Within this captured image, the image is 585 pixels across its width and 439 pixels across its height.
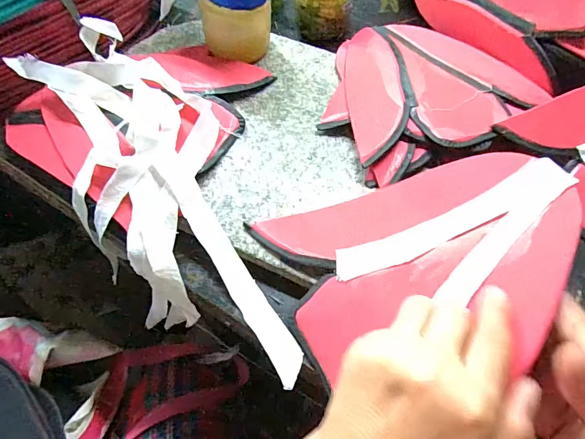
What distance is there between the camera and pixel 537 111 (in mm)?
380

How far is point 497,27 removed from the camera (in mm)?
430

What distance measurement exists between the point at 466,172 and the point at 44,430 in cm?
51.1

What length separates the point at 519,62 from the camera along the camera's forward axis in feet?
1.384

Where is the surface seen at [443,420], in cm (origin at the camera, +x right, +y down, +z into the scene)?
(6.7, 8.9, 17.2)

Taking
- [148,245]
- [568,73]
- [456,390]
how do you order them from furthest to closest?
[568,73] > [148,245] > [456,390]

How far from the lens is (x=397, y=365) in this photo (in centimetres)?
18.5

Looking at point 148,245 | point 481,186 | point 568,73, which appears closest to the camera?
point 481,186

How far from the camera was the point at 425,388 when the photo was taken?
0.177 m

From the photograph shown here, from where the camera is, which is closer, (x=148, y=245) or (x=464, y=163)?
(x=464, y=163)

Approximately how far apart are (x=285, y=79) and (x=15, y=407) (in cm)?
47.9

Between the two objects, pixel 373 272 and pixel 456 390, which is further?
pixel 373 272

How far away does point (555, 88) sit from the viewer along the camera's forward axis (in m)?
0.407

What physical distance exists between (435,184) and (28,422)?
0.500 m

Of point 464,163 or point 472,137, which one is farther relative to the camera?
point 472,137

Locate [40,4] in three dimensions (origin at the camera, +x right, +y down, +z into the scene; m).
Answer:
(-0.250, -0.213, 0.405)

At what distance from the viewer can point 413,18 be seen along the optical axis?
0.519 m

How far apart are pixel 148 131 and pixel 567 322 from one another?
0.350 metres

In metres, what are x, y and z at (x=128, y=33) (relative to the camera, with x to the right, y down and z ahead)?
(-0.193, -0.220, 0.480)

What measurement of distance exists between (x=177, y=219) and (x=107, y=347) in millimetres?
241

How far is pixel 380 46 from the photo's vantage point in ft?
1.489

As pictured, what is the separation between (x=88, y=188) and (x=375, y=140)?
26.8cm

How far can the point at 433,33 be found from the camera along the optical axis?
1.543 feet
